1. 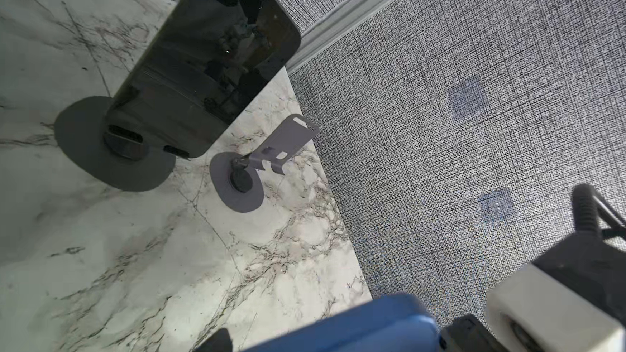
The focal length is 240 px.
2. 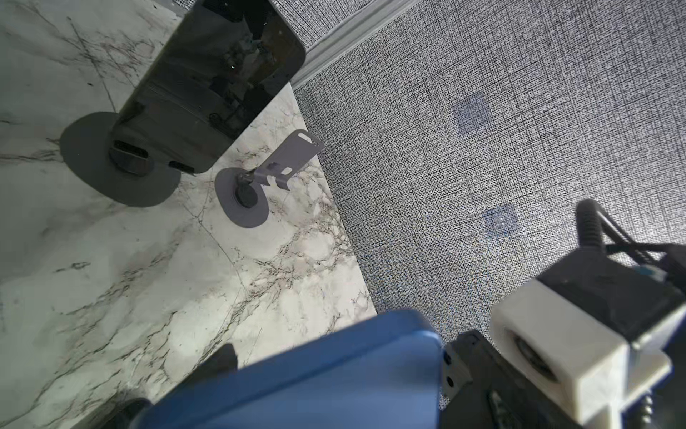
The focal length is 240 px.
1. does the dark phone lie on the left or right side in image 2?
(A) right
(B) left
(B)
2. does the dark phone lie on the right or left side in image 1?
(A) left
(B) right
(A)
